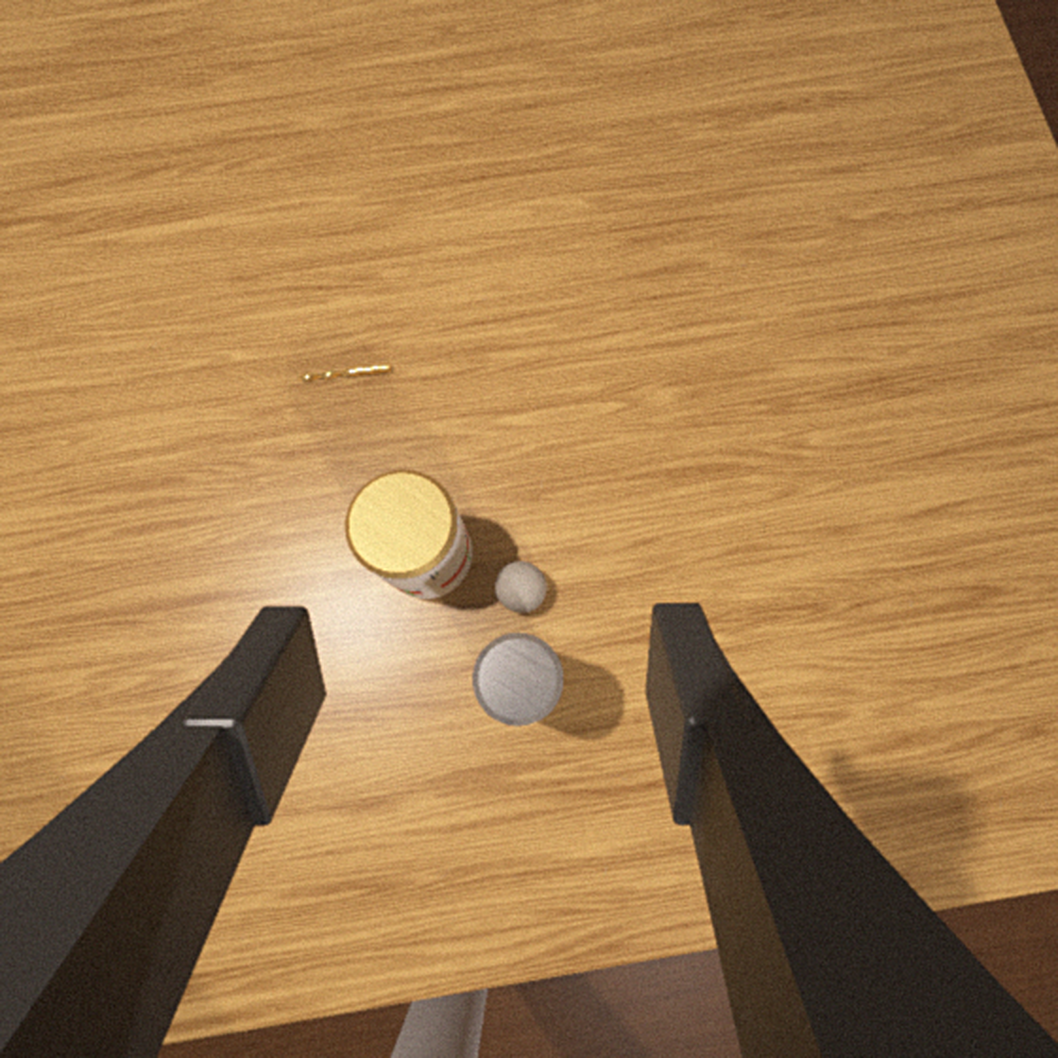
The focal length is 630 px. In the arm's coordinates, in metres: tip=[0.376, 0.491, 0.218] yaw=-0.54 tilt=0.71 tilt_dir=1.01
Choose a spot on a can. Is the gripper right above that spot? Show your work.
Can: pixel (518, 679)
Where the gripper would land if lowered vertically: (518, 670)
Gap right in the image ≈ -0.001 m
Gap up in the image ≈ -0.005 m
Image right, in the arm's axes = (cos(yaw), sin(yaw)) = (cos(-0.54), sin(-0.54)) = (0.858, -0.514)
Image up, in the arm's axes = (-sin(yaw), cos(yaw)) = (0.514, 0.858)
Move = gap right × image right + gap up × image up = -0.001 × (0.858, -0.514) + (-0.005) × (0.514, 0.858) = (-0.003, -0.004) m
Goal = tip + move = (0.376, 0.491) + (-0.003, -0.004) = (0.373, 0.487) m
Distance to move = √((-0.003)² + (-0.004)²) = 0.005 m
Lined up (within 0.02 m)? 0.005 < 0.02, so yes
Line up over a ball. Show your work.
Ball: pixel (520, 586)
Where the gripper would land if lowered vertically: (518, 670)
Gap right in the image ≈ -0.001 m
Gap up in the image ≈ 0.062 m
Image right, in the arm's axes = (cos(yaw), sin(yaw)) = (cos(-0.54), sin(-0.54)) = (0.858, -0.514)
Image up, in the arm's axes = (-sin(yaw), cos(yaw)) = (0.514, 0.858)
Move = gap right × image right + gap up × image up = -0.001 × (0.858, -0.514) + 0.062 × (0.514, 0.858) = (0.031, 0.054) m
Goal = tip + move = (0.376, 0.491) + (0.031, 0.054) = (0.407, 0.545) m
Distance to move = √(0.031² + 0.054²) = 0.062 m
Lined up before moving (within 0.02 m)? 0.062 ≥ 0.02, so no
